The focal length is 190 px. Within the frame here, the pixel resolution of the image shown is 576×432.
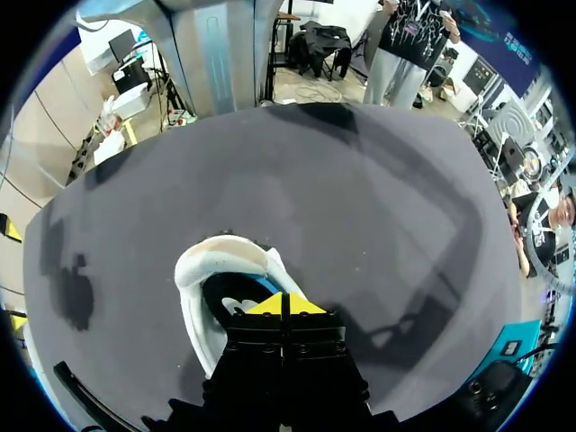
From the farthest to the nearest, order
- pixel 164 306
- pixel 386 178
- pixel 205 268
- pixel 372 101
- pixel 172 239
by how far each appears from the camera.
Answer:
pixel 372 101, pixel 386 178, pixel 172 239, pixel 164 306, pixel 205 268

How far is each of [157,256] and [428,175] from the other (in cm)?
45.3

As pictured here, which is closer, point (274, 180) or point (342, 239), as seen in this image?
point (342, 239)

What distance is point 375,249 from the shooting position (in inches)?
8.60

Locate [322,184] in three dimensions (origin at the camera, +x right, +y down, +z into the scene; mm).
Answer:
(48, -48, 245)

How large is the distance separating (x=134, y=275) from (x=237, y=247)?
0.20 meters

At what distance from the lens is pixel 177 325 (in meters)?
0.17

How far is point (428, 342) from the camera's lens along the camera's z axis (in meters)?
0.17

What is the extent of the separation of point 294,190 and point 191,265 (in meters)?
0.18

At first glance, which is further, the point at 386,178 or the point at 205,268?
the point at 386,178

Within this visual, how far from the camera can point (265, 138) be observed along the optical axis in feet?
0.87

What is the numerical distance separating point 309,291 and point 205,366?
0.434 ft

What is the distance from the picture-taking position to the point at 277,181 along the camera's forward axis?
0.24 meters

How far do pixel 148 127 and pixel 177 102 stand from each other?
0.78 meters

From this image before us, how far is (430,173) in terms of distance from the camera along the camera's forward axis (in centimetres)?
27.9

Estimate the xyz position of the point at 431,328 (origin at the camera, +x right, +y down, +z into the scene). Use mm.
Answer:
(211, 158, 182)

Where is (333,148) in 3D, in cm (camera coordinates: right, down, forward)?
(7.2, -11.1, 27.0)

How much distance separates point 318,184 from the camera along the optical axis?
0.799 ft

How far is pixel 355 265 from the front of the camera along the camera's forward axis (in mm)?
210

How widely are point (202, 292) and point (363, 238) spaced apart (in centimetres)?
19.2

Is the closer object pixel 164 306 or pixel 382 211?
pixel 164 306

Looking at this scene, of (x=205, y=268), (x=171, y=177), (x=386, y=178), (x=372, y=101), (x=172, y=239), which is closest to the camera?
(x=205, y=268)

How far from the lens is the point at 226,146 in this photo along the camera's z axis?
10.09 inches
